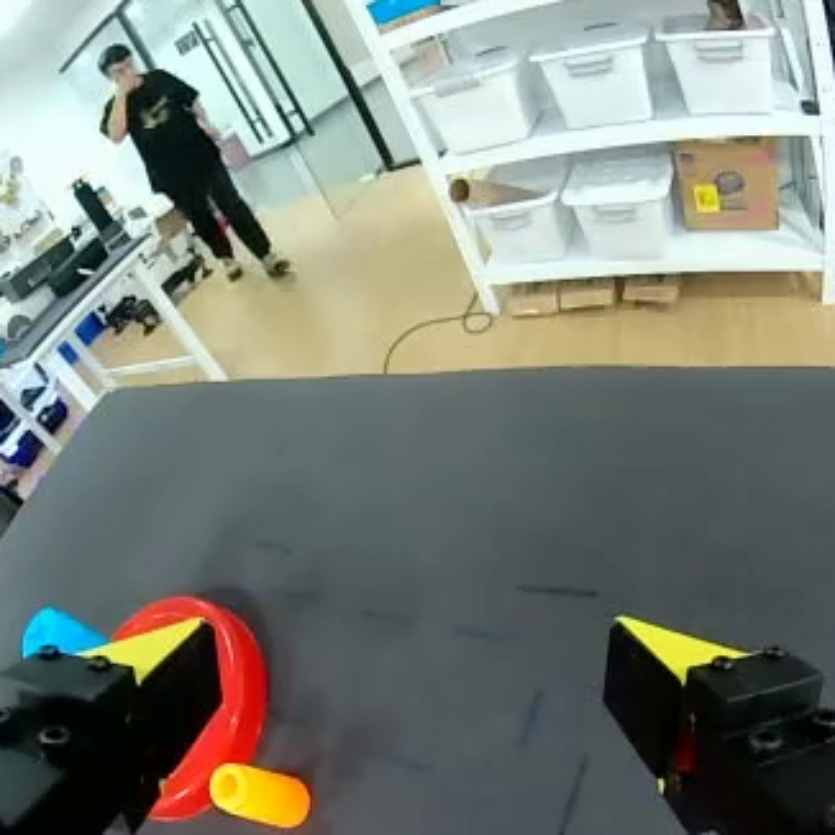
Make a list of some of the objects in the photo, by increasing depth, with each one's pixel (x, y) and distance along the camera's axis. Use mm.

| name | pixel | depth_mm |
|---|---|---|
| orange plastic cup | [242, 790] | 214 |
| red plate | [231, 736] | 273 |
| white storage bin | [715, 70] | 876 |
| white storage bin | [595, 75] | 1017 |
| white metal shelf | [672, 121] | 1020 |
| white metal shelf | [797, 244] | 1144 |
| white storage bin | [482, 101] | 1158 |
| cardboard box | [731, 183] | 1176 |
| white storage bin | [621, 203] | 1244 |
| cardboard box | [646, 288] | 1406 |
| white storage bin | [541, 229] | 1435 |
| cardboard box | [580, 293] | 1532 |
| cardboard box | [528, 300] | 1627 |

